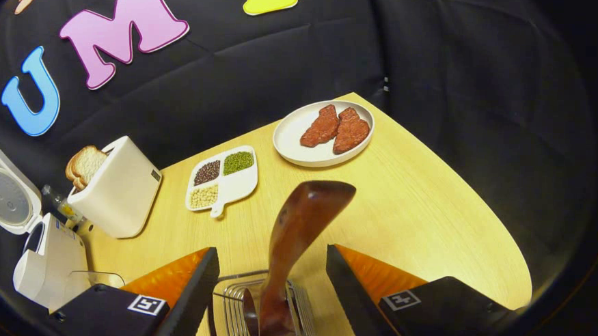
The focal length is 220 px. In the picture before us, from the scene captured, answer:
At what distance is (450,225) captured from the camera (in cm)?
21.0

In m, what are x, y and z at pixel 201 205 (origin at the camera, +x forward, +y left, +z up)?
(0.356, 0.171, -0.079)

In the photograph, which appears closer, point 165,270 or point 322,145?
point 165,270

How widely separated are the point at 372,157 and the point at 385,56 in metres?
0.571

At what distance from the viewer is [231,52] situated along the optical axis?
0.495m

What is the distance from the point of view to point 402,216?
0.809 ft

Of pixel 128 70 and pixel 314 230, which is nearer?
pixel 314 230

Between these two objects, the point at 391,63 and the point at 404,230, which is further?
the point at 391,63

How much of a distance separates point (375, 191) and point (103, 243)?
0.611 m

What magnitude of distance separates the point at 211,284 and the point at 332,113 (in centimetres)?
41.7

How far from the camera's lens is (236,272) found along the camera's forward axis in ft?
0.833

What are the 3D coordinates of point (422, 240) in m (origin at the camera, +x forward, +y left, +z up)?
(0.213, -0.147, -0.097)

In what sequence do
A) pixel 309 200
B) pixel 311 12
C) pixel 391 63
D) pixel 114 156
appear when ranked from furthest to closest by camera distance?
pixel 391 63 → pixel 311 12 → pixel 114 156 → pixel 309 200

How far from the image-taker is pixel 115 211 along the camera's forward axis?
0.301 meters

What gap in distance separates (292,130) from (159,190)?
0.359 m

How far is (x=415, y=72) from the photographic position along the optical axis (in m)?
0.590

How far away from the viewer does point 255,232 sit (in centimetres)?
30.1

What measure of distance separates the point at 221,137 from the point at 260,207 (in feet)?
1.283

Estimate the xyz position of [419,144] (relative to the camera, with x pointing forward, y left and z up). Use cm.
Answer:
(32.0, -20.1, 4.0)

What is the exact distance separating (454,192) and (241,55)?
1.950 ft

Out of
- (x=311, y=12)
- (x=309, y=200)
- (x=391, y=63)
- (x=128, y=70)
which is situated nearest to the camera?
(x=309, y=200)

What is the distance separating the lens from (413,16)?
439 millimetres

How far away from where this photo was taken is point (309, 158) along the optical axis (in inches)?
15.04
